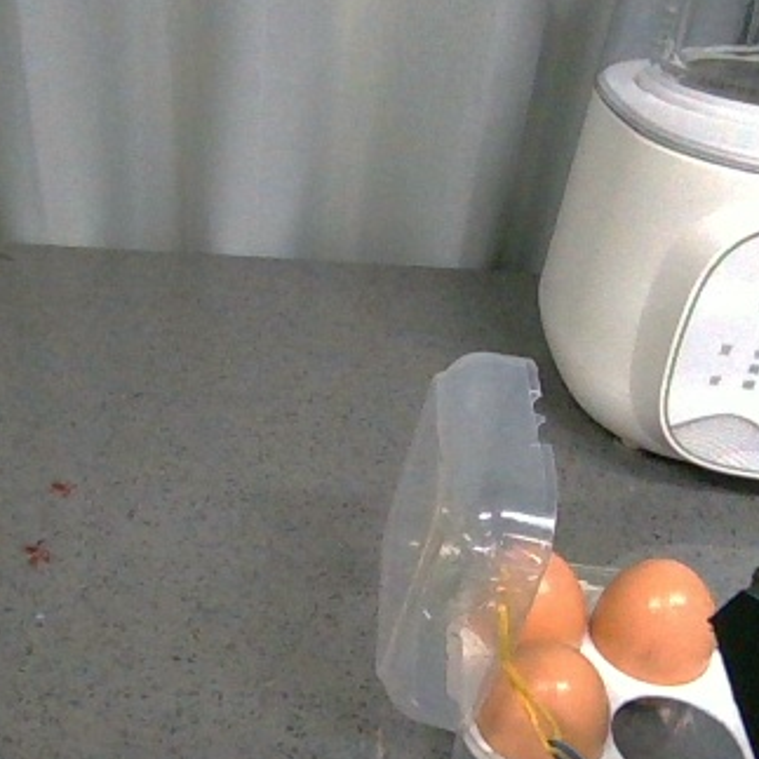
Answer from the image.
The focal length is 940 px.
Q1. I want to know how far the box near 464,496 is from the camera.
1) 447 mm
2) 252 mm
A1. 2

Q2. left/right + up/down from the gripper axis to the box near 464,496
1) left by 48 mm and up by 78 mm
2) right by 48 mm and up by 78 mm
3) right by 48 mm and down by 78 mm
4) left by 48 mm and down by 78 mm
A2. 3

